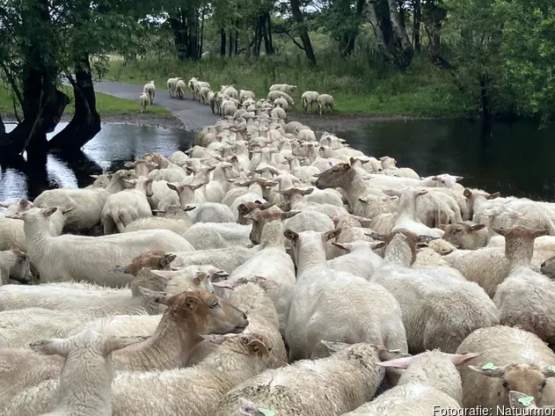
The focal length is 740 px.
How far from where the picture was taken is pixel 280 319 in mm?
6163

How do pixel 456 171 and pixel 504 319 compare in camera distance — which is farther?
pixel 456 171

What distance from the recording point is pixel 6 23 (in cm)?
1417

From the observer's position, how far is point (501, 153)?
1934 centimetres

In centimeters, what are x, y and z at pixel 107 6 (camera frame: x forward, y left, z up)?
(1570, 359, 426)

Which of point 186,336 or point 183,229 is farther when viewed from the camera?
point 183,229

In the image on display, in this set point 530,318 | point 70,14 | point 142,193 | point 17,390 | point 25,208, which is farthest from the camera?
point 70,14

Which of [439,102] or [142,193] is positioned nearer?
[142,193]

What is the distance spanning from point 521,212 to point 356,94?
20944 mm

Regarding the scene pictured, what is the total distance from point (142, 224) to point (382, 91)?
2170cm

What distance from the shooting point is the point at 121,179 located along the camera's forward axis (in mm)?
11015

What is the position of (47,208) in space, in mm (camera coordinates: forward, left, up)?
(7991, 2472, -10)

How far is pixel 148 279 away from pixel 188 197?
432cm

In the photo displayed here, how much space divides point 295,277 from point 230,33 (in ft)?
143

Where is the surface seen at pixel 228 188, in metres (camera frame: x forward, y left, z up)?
(11.74, 0.78, 0.31)

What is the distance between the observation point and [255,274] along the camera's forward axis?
636 cm

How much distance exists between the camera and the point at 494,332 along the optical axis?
496 centimetres

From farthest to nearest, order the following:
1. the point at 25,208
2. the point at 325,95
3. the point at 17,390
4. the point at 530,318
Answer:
the point at 325,95, the point at 25,208, the point at 530,318, the point at 17,390

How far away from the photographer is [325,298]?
5454 millimetres

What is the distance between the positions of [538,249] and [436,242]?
42.7 inches

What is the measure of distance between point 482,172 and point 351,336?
12.5 metres

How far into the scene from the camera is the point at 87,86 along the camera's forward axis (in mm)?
18671

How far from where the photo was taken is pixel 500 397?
4.35 m
